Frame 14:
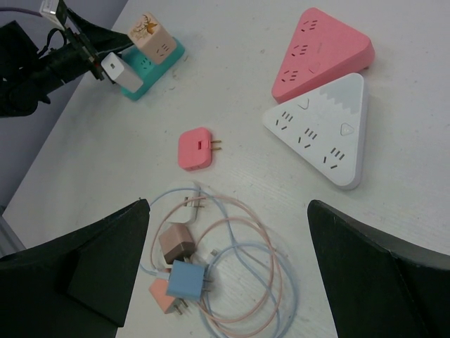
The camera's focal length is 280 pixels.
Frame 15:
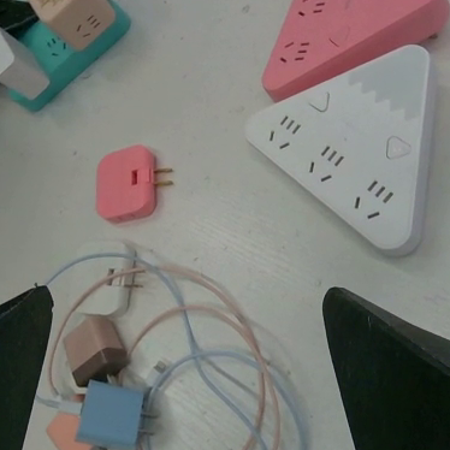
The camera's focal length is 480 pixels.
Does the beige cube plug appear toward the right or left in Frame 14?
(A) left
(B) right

A

